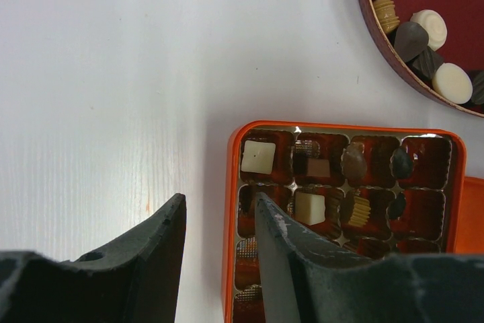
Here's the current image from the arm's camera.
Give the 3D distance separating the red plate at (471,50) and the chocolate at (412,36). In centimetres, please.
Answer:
7
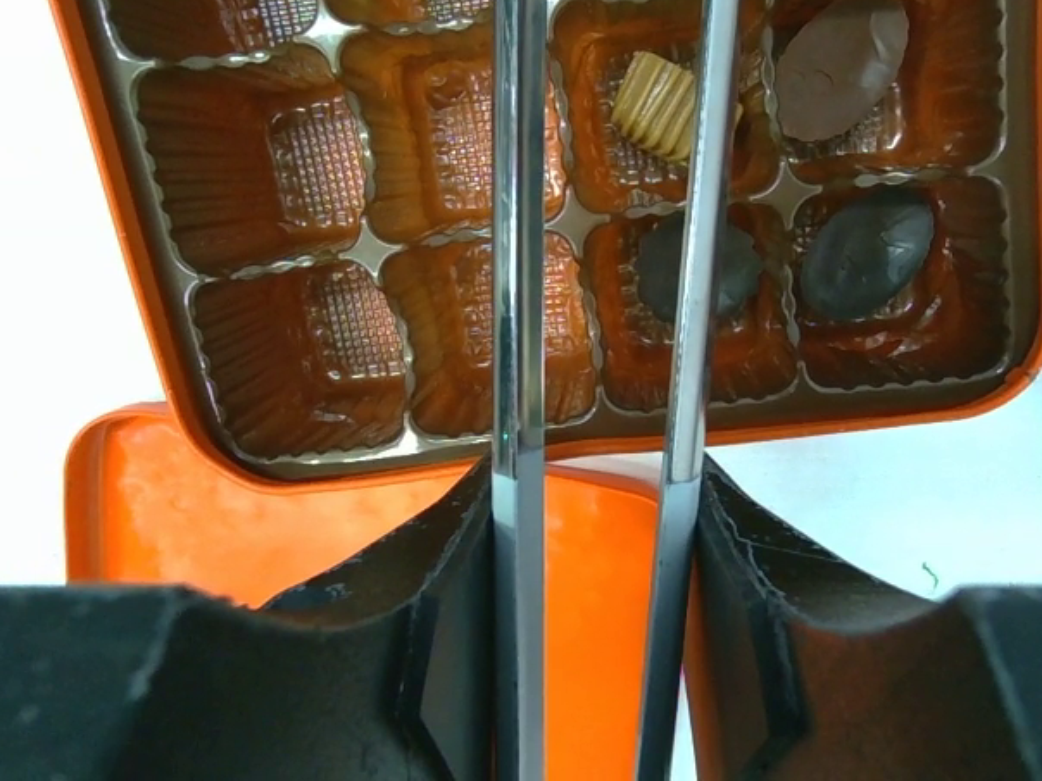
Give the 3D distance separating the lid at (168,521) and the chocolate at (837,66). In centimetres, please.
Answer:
23
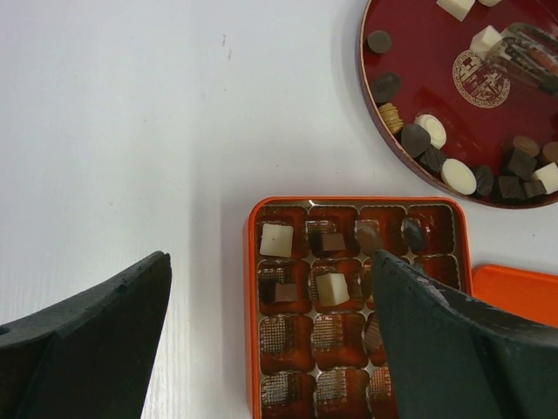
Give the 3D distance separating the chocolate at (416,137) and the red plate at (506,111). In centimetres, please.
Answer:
13
